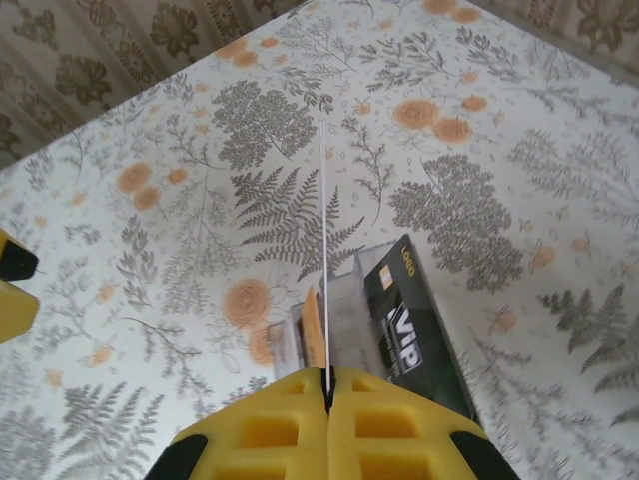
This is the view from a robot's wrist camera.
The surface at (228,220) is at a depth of 14.3 in.
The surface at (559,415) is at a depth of 9.1 in.
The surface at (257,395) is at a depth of 3.0 in.
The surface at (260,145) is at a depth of 15.9 in.
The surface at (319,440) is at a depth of 2.4 in.
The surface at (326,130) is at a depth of 15.5 in.
